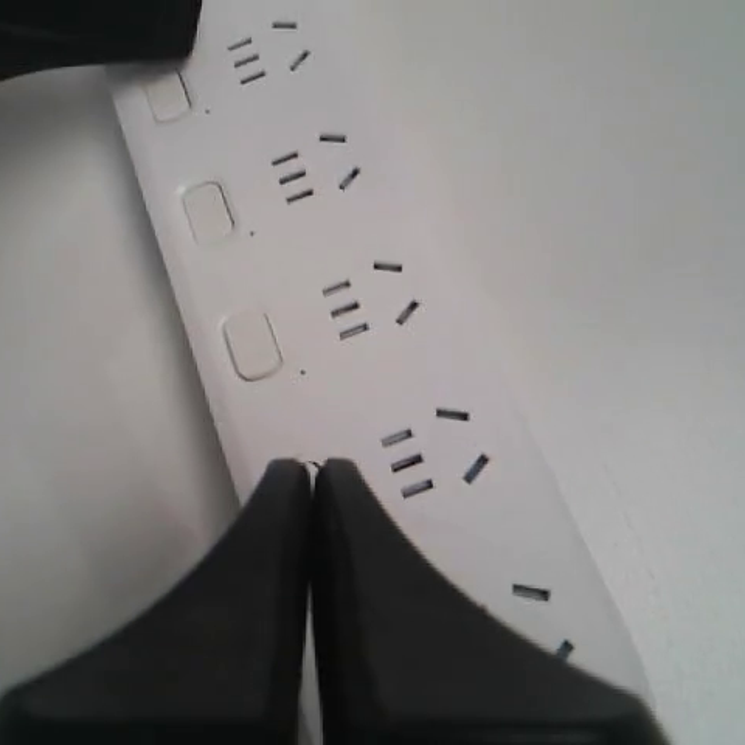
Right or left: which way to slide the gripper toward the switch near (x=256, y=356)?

Left.

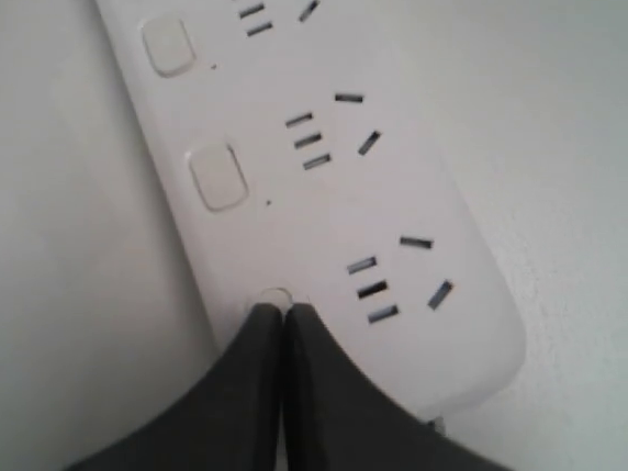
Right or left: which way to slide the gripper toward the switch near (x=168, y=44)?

Left.

